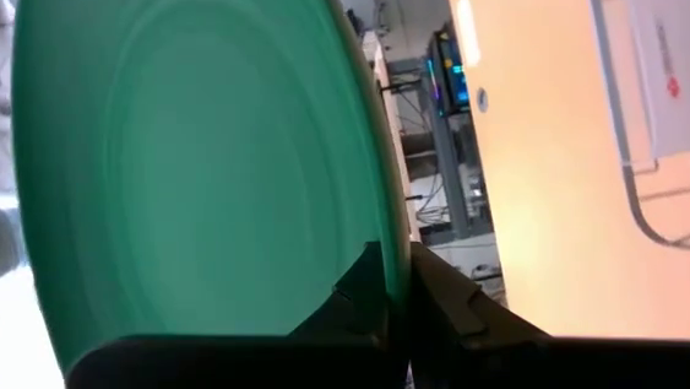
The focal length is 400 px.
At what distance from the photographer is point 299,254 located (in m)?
0.140

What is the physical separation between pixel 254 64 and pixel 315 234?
60 mm

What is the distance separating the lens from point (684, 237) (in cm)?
51.1

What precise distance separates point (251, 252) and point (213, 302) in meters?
0.032

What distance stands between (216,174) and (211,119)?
2.1 cm

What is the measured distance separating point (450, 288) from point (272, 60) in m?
0.090

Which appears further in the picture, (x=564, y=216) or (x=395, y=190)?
(x=564, y=216)

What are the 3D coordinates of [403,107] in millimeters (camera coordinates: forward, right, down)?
(3356, 502, -740)

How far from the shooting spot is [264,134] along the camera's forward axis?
139 millimetres

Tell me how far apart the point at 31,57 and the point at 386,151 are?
0.181 meters

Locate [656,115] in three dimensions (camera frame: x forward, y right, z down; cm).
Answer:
(34.0, 27.7, -7.0)

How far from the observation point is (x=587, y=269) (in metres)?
0.753

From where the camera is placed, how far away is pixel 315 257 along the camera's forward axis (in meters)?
0.136

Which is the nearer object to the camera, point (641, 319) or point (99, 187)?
point (99, 187)

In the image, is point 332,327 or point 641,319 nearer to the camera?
point 332,327

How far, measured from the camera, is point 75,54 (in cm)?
17.2

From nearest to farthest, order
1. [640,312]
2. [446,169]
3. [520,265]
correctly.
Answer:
[640,312], [520,265], [446,169]

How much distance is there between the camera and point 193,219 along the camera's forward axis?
167 millimetres

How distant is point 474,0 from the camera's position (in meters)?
1.016

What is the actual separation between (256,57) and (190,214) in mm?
74

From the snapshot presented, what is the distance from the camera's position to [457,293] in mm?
72

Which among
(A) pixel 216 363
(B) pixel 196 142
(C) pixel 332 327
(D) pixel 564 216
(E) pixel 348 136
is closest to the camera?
(A) pixel 216 363

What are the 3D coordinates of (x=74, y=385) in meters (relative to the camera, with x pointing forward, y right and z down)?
(0.036, -0.024, 0.017)
